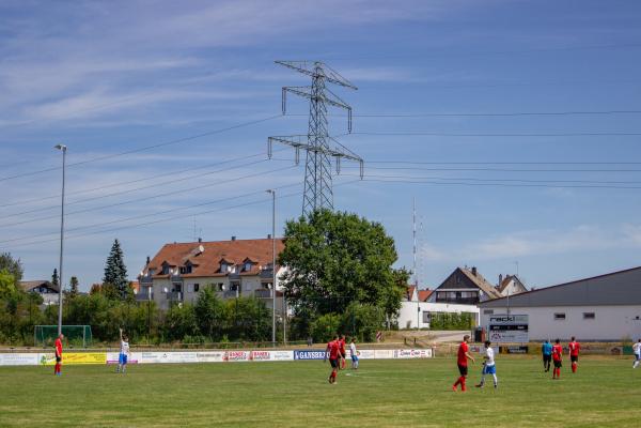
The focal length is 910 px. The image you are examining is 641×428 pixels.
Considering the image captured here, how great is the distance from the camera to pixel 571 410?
82.9ft

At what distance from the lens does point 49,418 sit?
74.6 ft

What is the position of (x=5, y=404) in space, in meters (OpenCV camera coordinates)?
(-9.24, 5.60, 26.72)

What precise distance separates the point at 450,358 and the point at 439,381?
3578 centimetres

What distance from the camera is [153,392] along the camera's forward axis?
32375 millimetres

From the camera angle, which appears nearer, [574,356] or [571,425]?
[571,425]

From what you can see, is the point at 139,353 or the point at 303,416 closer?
the point at 303,416

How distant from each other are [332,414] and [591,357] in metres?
58.7

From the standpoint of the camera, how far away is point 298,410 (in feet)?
83.1

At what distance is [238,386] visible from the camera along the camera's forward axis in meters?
36.1

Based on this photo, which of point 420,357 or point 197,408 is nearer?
point 197,408

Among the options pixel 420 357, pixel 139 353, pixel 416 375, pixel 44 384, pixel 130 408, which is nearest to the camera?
pixel 130 408

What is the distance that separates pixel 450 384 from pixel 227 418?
54.8ft

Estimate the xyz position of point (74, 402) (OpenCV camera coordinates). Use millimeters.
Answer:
(-7454, 5707, 27531)

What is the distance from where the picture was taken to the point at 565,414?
78.8 ft

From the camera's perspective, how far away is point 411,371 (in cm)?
4950

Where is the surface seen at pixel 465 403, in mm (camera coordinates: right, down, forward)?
(4372, 5727, 27469)

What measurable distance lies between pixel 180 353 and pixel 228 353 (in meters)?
4.74

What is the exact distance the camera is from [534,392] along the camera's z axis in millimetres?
32844

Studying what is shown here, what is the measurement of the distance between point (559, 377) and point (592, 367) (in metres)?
14.0

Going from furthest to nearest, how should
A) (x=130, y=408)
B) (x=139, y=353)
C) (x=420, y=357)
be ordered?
(x=420, y=357) > (x=139, y=353) > (x=130, y=408)

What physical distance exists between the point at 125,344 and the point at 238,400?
22.7 metres

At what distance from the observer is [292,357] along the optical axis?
73.3 m
